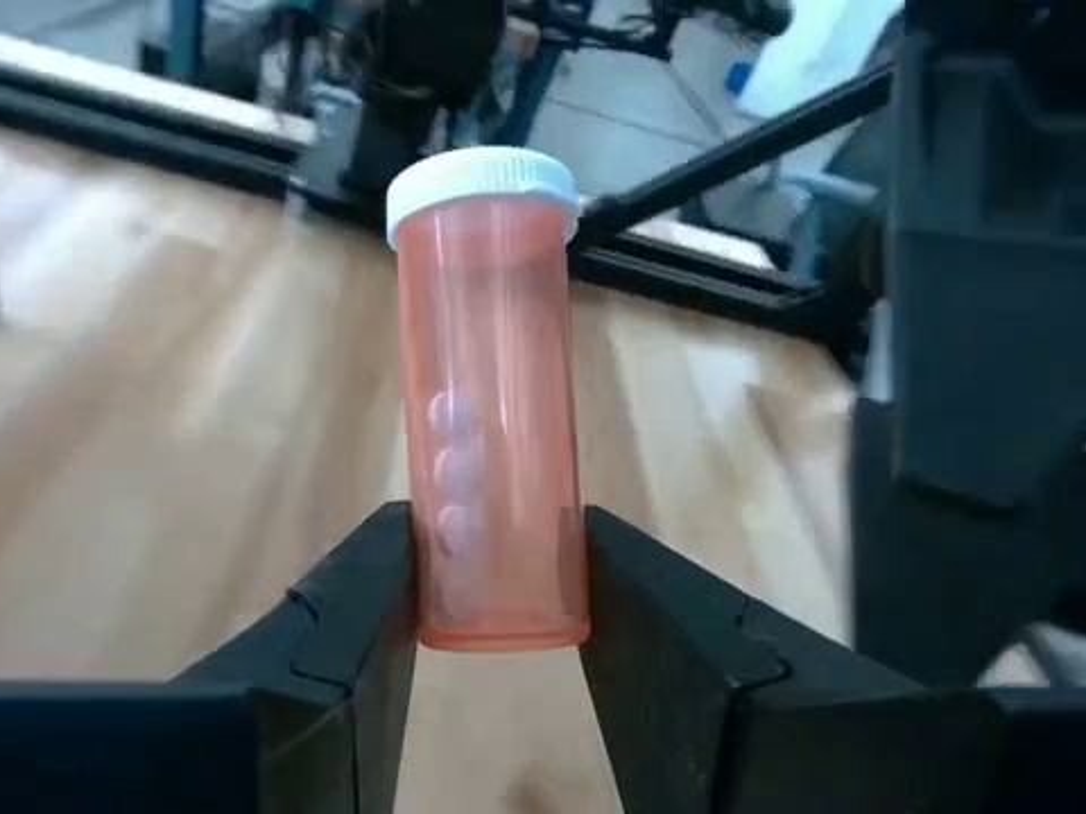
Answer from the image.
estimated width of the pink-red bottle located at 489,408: 0.9 in
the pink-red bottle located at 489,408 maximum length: 2.6 in
